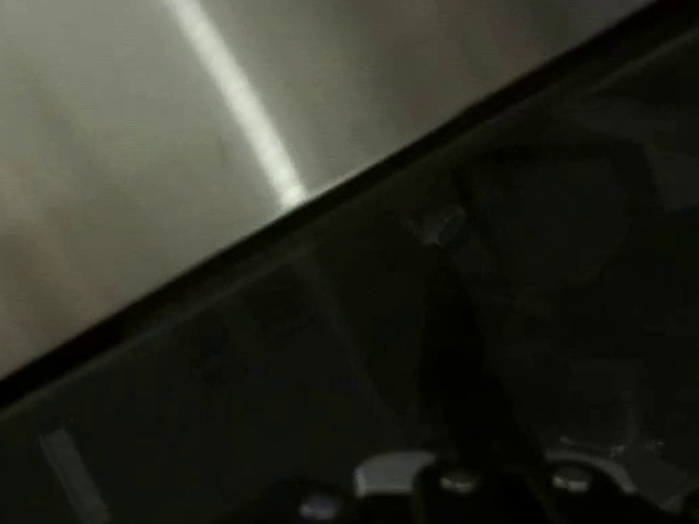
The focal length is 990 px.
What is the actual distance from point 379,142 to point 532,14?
0.112 ft

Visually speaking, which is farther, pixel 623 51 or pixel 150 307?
pixel 150 307

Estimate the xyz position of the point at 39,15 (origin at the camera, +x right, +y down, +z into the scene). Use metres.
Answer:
(-0.063, -0.050, 0.201)

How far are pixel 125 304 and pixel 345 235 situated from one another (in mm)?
53

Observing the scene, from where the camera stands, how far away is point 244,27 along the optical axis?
0.619 feet

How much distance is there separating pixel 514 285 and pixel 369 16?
0.180ft

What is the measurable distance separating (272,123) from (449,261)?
0.140ft

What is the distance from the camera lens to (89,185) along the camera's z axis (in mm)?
206

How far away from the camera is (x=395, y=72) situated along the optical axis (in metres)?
0.182

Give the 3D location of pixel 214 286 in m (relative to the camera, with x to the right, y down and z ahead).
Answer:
(-0.028, 0.005, 0.203)

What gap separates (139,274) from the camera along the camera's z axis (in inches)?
8.15

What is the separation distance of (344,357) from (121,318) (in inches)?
2.02

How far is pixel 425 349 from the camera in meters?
0.189

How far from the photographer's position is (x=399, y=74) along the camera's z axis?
0.182 meters

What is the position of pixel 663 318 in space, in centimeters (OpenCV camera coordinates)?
(5.3, 1.0, 17.5)

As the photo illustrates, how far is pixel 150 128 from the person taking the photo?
0.652 ft

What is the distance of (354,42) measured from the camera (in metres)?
0.183

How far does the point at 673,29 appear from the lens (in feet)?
0.553

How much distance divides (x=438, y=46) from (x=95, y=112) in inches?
2.81
